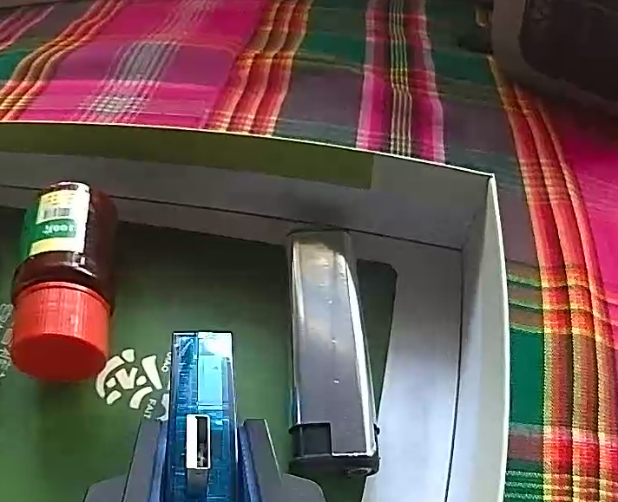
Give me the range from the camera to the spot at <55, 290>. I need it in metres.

0.128

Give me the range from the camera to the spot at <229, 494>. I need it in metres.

0.103

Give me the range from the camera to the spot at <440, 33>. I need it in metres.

0.315

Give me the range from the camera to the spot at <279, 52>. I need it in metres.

0.280

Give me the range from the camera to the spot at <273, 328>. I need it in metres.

0.158

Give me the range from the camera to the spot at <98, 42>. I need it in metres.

0.286

